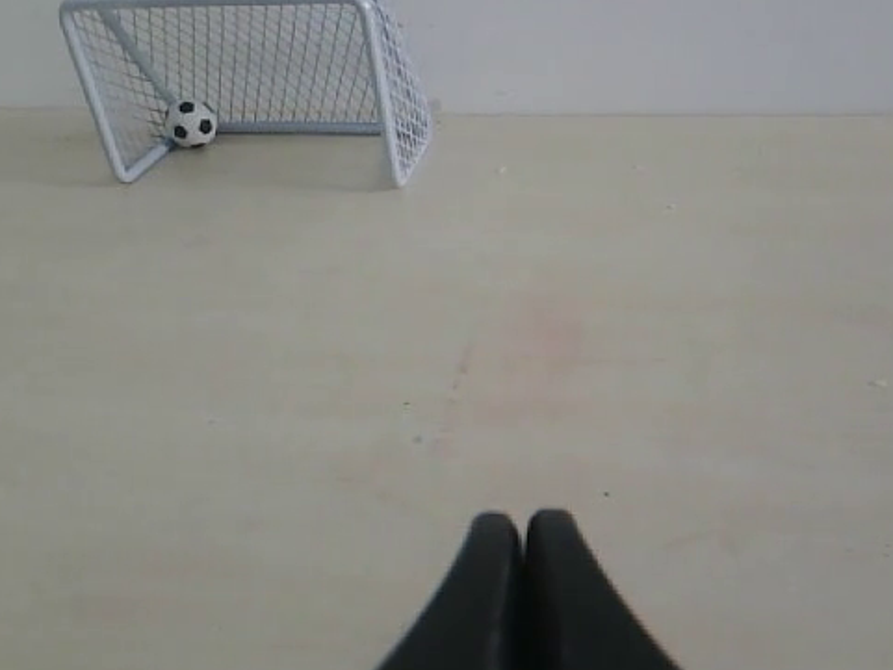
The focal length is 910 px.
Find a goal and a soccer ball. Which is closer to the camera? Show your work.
Goal: pixel (238, 4), depth: about 54.6 cm
Soccer ball: pixel (192, 121), depth: about 66.8 cm
Compare the depths: 54.6 < 66.8
Closer: goal
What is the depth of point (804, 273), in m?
0.483
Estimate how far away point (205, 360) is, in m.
0.457
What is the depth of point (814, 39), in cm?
61.5
